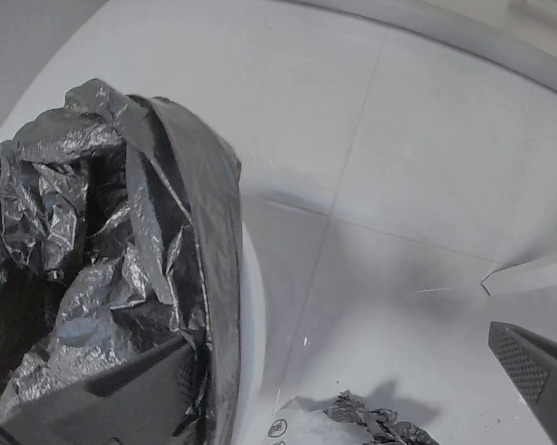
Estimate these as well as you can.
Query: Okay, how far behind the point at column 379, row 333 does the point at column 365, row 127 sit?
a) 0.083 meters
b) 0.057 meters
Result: a
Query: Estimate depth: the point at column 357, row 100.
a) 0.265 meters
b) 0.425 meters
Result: b
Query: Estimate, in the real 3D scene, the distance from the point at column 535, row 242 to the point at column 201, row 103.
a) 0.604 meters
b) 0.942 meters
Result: a
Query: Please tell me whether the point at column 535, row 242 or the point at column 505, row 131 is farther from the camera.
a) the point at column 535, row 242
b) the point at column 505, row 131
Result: b
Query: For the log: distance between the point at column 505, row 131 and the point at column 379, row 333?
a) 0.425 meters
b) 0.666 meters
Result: a
